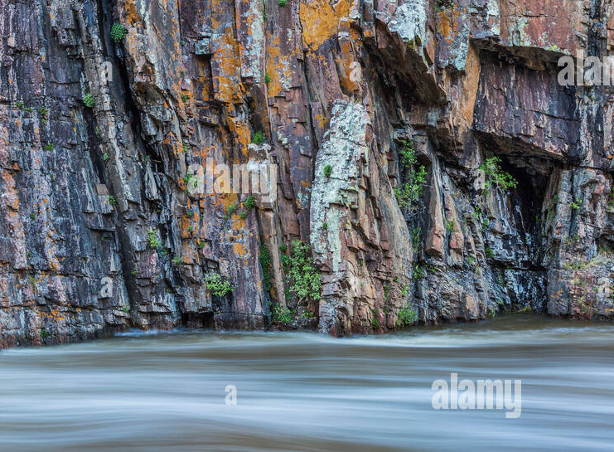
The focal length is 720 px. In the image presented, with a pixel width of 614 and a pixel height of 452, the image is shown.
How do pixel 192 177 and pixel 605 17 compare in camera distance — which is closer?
pixel 192 177

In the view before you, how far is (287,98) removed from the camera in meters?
13.6

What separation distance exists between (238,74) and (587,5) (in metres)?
7.84

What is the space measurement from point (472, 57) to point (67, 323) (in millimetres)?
9819

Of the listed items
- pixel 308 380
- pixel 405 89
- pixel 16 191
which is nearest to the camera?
pixel 308 380

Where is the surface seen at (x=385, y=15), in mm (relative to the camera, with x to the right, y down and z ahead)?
(1466, -3974, 13838)

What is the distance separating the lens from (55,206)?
1282cm

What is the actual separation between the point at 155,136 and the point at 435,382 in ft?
22.1

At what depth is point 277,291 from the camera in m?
13.2

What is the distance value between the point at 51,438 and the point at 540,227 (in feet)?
40.3

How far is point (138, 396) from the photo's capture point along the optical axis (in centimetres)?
887

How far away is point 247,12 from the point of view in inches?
534

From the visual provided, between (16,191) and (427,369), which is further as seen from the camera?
(16,191)

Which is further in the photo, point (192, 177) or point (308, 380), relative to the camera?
point (192, 177)

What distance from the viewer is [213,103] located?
13.5m

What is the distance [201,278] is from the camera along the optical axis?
13.3 m

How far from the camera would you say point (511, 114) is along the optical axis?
16.0 meters

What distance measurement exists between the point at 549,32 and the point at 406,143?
3.85 meters

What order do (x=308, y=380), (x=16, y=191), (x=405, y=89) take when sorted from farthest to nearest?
1. (x=405, y=89)
2. (x=16, y=191)
3. (x=308, y=380)

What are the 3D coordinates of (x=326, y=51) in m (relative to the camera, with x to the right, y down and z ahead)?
(0.36, -3.29, 13.70)

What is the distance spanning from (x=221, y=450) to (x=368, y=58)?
9401 millimetres

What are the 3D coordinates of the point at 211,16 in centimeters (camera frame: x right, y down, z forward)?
(-182, -401, 1367)

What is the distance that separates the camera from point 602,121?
52.9 ft
